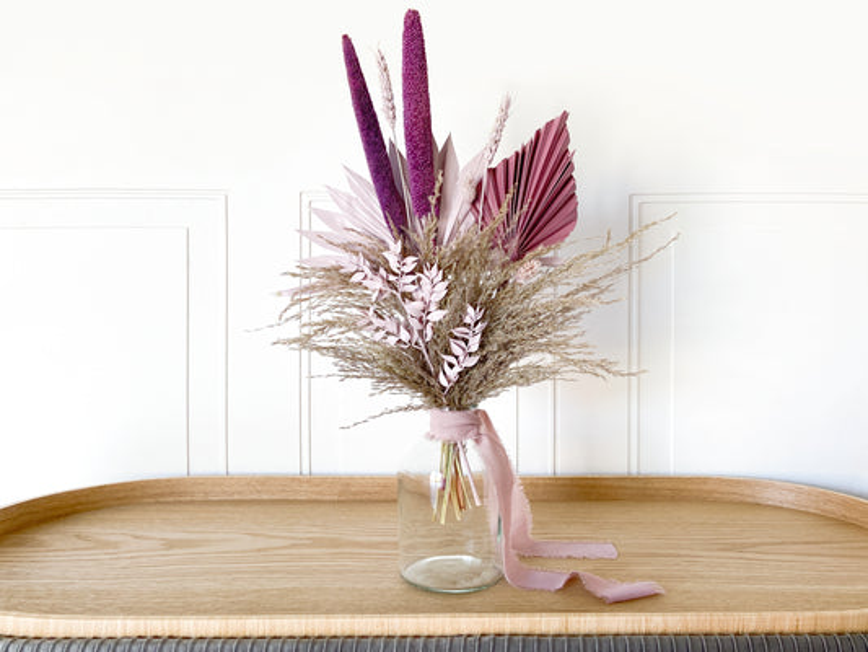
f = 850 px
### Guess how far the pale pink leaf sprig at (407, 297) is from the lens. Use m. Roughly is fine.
approx. 0.75 meters

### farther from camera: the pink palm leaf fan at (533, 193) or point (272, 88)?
point (272, 88)

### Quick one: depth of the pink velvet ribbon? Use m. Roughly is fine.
approx. 0.84 meters

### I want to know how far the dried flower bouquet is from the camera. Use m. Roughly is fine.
approx. 0.74 meters

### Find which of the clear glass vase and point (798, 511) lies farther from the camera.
point (798, 511)

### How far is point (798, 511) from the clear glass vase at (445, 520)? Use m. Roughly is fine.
approx. 0.46 meters

